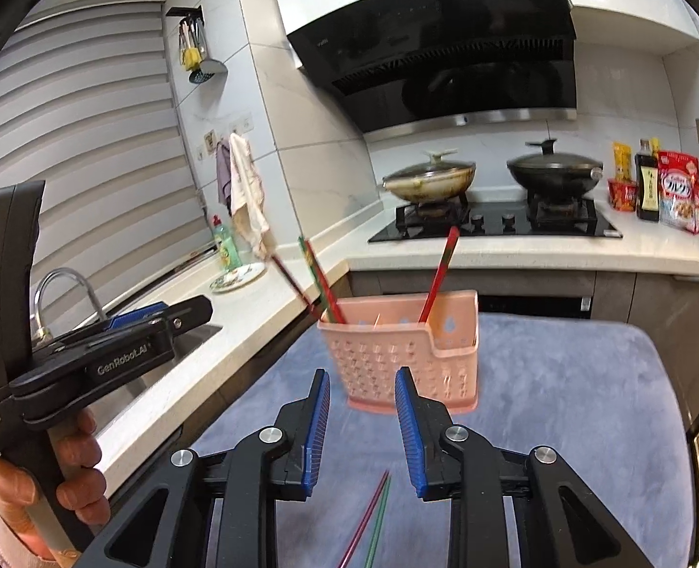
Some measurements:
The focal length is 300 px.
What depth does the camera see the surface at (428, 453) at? 7.0 centimetres
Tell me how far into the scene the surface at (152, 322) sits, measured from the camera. 11.0 centimetres
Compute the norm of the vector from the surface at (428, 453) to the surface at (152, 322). 12.0 centimetres
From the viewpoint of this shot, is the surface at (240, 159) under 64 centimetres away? nope
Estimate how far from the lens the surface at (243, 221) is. 93.0 centimetres
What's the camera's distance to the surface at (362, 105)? 102.7 centimetres
